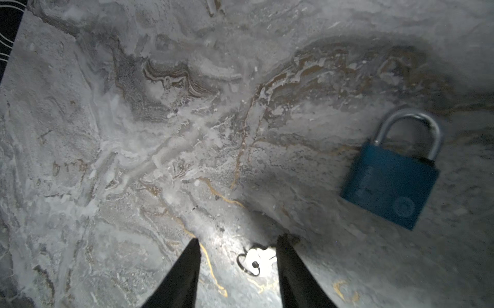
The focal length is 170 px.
1. Scanning the image like a line of Arabic text, which would you come to first, the small silver key at (261, 260) or the blue padlock at (390, 184)?
a) the small silver key b) the blue padlock
b
2. Measured horizontally, which is nearer the right border of the photo: the small silver key at (261, 260) or the blue padlock at (390, 184)?
a) the small silver key b) the blue padlock
b
